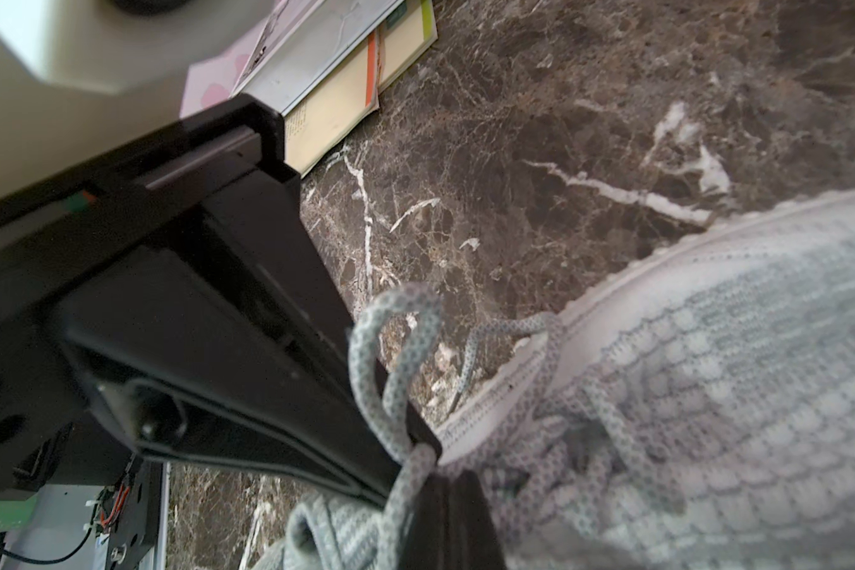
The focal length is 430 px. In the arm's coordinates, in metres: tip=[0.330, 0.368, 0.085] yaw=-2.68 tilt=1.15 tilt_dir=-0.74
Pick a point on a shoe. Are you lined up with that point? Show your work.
Shoe: at (756, 447)
Going straight down, the gripper lands at: (581, 515)
Gap right in the picture: about 0.058 m
Gap up in the picture: about 0.011 m
Picture right, in the arm's axes = (cos(yaw), sin(yaw)) = (cos(-2.68), sin(-2.68)) = (-0.895, -0.445)
Picture up, in the arm's axes = (-sin(yaw), cos(yaw)) = (0.445, -0.895)
Move = gap right * picture right + gap up * picture up = 0.058 * (-0.895, -0.445) + 0.011 * (0.445, -0.895) = (-0.047, -0.036) m
Target = tip + move = (0.330, 0.368) + (-0.047, -0.036) = (0.283, 0.332) m
Distance to move = sqrt((-0.047)^2 + (-0.036)^2) = 0.059 m
Lined up (within 0.02 m)? 0.059 >= 0.02, so no
